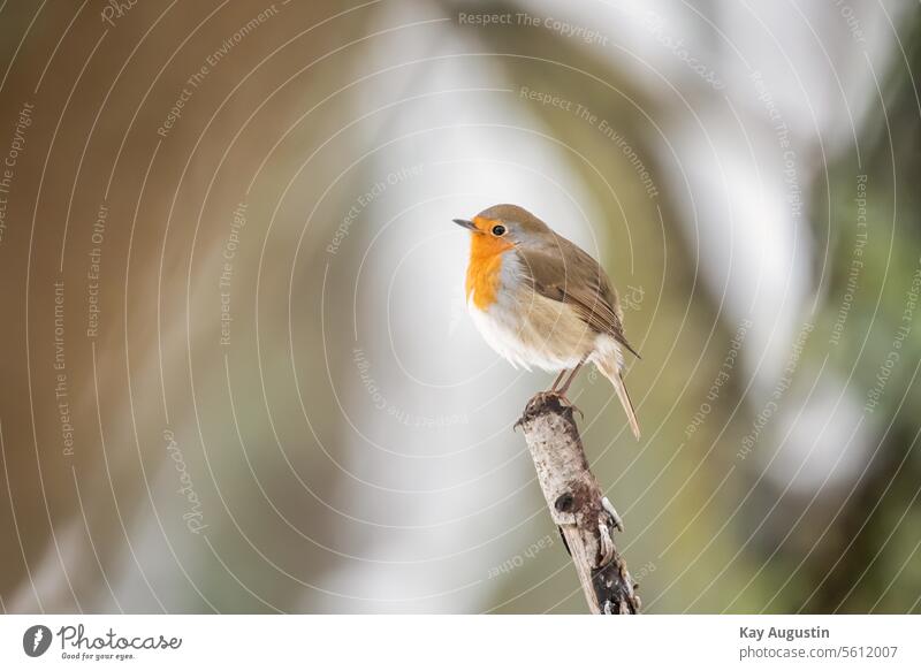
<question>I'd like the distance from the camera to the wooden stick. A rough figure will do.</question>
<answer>64 cm</answer>
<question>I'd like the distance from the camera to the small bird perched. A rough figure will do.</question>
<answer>67 cm</answer>
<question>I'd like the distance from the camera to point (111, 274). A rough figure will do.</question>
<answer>73 cm</answer>
